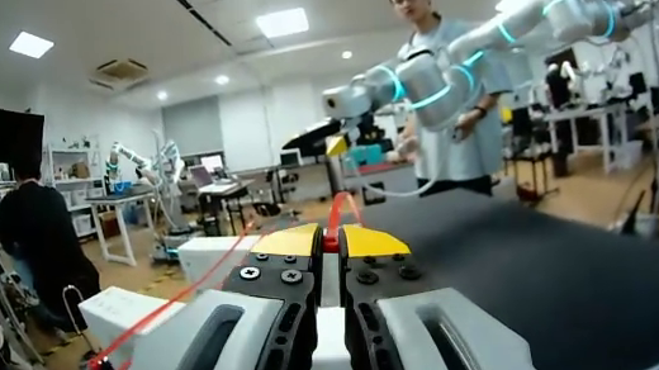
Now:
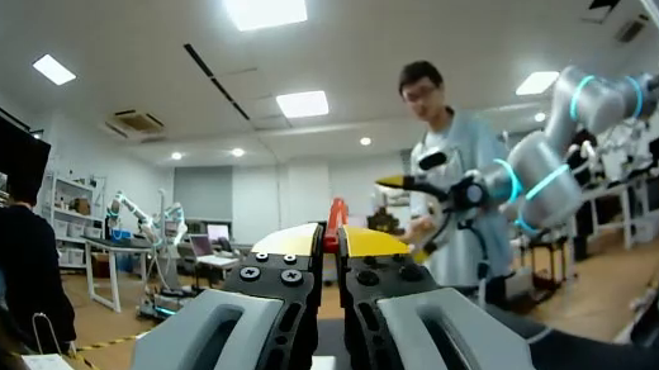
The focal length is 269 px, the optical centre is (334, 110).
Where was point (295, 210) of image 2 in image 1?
[284, 130]
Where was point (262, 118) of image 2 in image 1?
[244, 42]
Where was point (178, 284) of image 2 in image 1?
[184, 221]
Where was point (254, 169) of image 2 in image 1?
[239, 94]
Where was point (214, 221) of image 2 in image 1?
[207, 153]
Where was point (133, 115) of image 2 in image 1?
[115, 65]
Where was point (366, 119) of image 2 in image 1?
[347, 33]
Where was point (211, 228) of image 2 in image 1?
[205, 161]
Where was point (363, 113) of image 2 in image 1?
[343, 27]
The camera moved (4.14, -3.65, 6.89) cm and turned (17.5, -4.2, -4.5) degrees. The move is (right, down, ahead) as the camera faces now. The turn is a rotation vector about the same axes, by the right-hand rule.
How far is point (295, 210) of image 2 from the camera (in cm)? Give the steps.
In image 1: (284, 130)
Lens distortion: too large to triangulate
Estimated depth ≈ 485.4 cm
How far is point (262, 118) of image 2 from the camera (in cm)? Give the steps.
In image 1: (244, 42)
Lens distortion: small
Without the rotation = (244, 42) rotated by (-17.5, 4.2, 4.5) degrees = (270, 120)
Shift in x = 270 - 262 = 8 px, too small to triangulate
Estimated depth ≈ 373.8 cm
